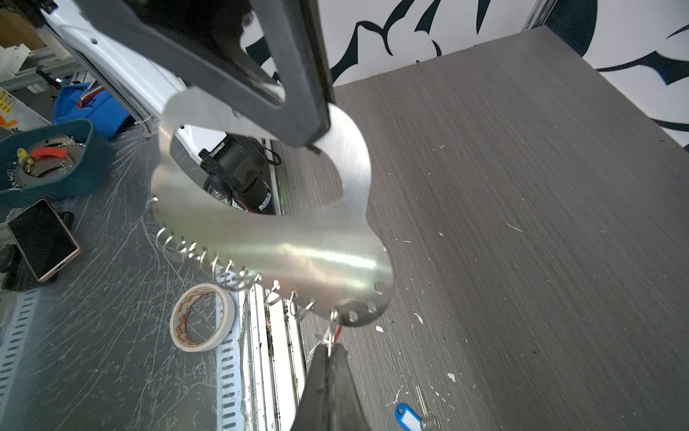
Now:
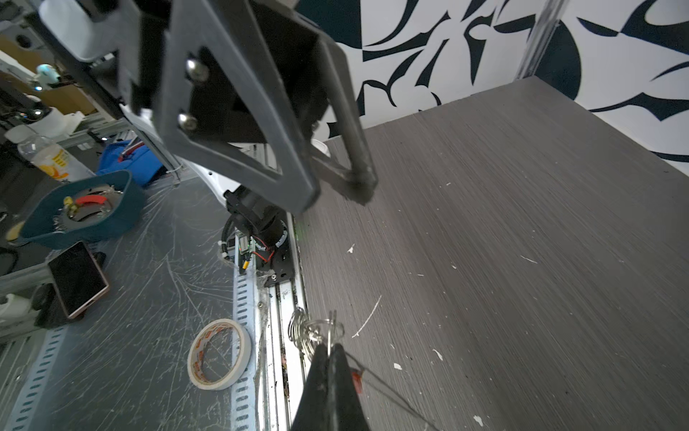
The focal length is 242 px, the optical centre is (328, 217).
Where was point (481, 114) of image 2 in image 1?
[483, 69]
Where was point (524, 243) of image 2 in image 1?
[512, 212]
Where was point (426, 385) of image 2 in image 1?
[406, 346]
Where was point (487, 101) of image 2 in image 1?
[492, 53]
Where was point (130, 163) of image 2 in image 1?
[91, 111]
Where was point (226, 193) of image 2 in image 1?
[202, 152]
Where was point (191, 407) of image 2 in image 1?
[176, 367]
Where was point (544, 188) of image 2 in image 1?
[539, 155]
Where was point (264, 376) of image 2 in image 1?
[248, 338]
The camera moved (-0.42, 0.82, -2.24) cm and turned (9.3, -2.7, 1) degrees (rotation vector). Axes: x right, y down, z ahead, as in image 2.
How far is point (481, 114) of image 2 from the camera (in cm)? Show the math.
Same point in image 1: (483, 69)
Lens distortion: small, but non-square pixels can throw off triangulation
Depth ≈ 60.5 cm
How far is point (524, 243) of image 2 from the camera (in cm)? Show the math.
Same point in image 1: (512, 212)
Lens distortion: small
Without the rotation = (512, 212) rotated by (-9.3, 2.7, -1) degrees = (533, 249)
Shift in x = 533 - 524 = 9 px, too small to triangulate
Depth ≈ 41.0 cm
